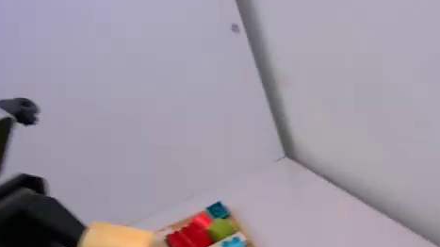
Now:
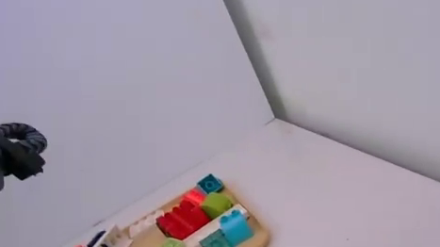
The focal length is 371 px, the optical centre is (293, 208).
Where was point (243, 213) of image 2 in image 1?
[243, 240]
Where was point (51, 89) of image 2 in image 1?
[91, 109]
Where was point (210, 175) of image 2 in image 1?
[218, 203]
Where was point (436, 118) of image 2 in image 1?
[419, 180]
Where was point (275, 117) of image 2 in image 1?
[285, 155]
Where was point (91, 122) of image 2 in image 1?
[120, 141]
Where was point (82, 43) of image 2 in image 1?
[124, 74]
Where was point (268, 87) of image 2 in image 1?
[283, 128]
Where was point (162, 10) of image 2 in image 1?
[197, 53]
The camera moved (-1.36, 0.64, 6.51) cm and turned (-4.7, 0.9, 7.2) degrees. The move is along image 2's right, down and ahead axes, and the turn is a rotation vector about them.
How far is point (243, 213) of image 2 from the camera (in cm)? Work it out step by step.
Same point in image 1: (243, 240)
Lens distortion: small
Corrected for the turn = (243, 240) rotated by (4.7, -0.9, -7.2) degrees = (240, 216)
Parallax in x = 240 - 243 = -3 px, too small to triangulate
Depth by eye: about 50.0 cm
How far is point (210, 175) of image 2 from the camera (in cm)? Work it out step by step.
Same point in image 1: (218, 203)
Lens distortion: small
Corrected for the turn = (218, 203) rotated by (4.7, -0.9, -7.2) degrees = (210, 182)
Parallax in y = 182 - 175 = 7 px, too small to triangulate
Depth by eye: about 63.7 cm
